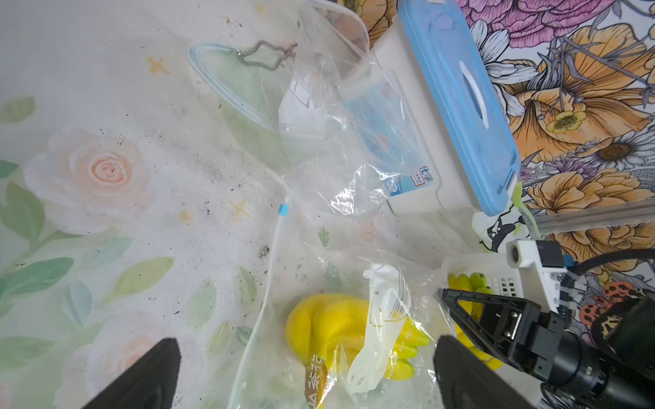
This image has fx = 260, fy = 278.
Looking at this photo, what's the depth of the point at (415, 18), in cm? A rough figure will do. I'd estimate 37 cm.
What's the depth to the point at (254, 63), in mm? 396 mm.
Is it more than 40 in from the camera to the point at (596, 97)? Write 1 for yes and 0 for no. 0
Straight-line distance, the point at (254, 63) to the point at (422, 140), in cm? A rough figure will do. roughly 29 cm
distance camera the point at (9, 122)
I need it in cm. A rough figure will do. Roughly 20 cm from the viewpoint.
